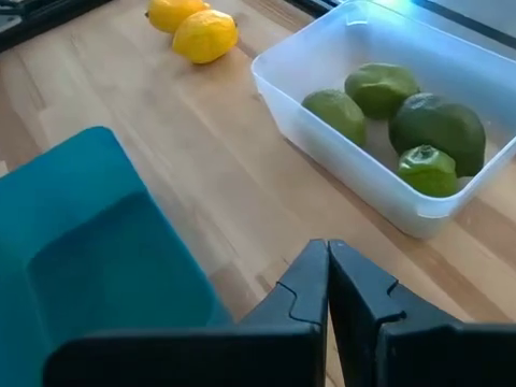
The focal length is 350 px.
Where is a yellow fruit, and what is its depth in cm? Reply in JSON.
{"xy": [204, 39], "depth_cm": 36.2}
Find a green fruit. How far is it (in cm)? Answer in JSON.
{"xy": [434, 123], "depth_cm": 24.0}
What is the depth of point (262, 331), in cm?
3.4
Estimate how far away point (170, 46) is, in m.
0.420
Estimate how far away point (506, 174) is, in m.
0.261
